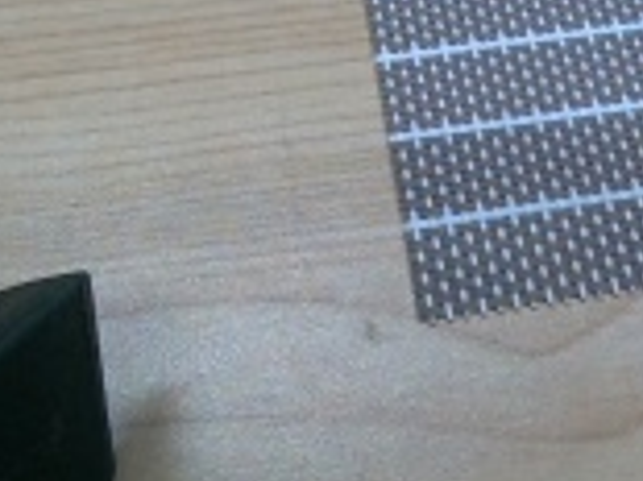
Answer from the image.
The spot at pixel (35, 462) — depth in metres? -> Roughly 0.078 m from the viewpoint.
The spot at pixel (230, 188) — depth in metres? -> Roughly 0.119 m from the viewpoint.
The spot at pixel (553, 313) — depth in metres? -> Roughly 0.106 m from the viewpoint.
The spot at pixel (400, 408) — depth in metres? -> Roughly 0.104 m from the viewpoint.
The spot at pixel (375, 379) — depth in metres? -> Roughly 0.106 m from the viewpoint.
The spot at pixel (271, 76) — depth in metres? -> Roughly 0.126 m from the viewpoint.
